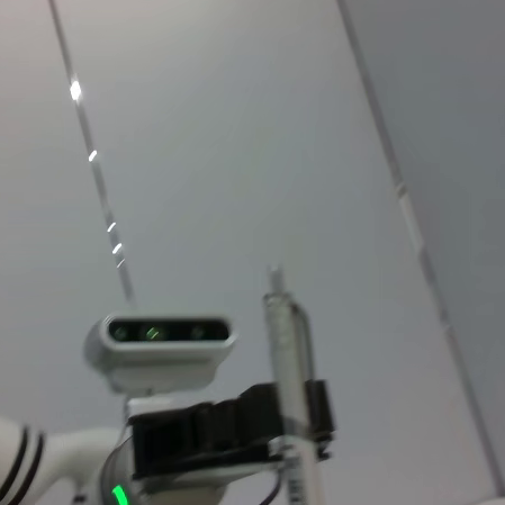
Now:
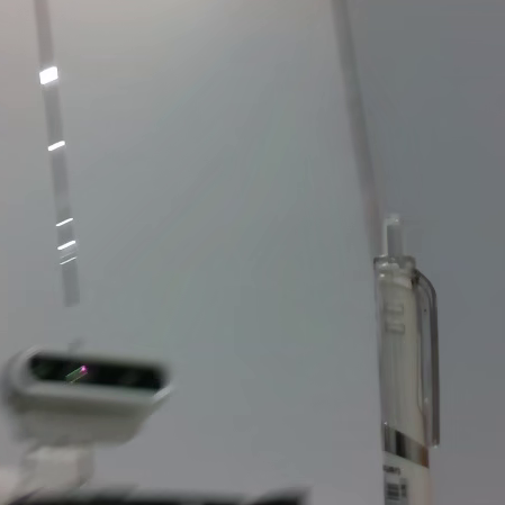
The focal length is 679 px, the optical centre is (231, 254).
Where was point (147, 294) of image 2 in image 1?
[197, 282]
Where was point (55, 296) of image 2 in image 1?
[112, 295]
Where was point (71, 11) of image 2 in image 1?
[89, 26]
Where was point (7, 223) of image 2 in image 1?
[58, 233]
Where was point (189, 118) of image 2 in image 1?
[213, 112]
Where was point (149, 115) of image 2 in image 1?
[174, 114]
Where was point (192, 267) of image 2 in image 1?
[235, 252]
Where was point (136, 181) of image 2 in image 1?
[172, 178]
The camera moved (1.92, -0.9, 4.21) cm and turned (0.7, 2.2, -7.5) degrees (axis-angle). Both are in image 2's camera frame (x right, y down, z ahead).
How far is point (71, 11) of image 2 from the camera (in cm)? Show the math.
In image 1: (89, 26)
Lens distortion: small
With the camera's turn undone = (89, 26) rotated by (-0.7, -2.2, 7.5) degrees = (93, 15)
Shift in x = 93 - 71 = 22 px
Pixels from centre = 93 - 231 = -138 px
Depth = (focal length * move right - pixels from centre * move ahead) / shift = (679 * 1.92 - (-138) * 4.21) / 22 = (1303.68 - (-580.98)) / 22 = 1884.66 / 22 = 85.7 cm
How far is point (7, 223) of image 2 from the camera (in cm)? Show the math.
In image 1: (58, 233)
Lens distortion: small
With the camera's turn undone = (58, 233) rotated by (-0.7, -2.2, 7.5) degrees = (34, 217)
Shift in x = 34 - 7 = 27 px
Pixels from centre = 34 - 231 = -197 px
Depth = (focal length * move right - pixels from centre * move ahead) / shift = (679 * 1.92 - (-197) * 4.21) / 27 = (1303.68 - (-829.37)) / 27 = 2133.05 / 27 = 79.0 cm
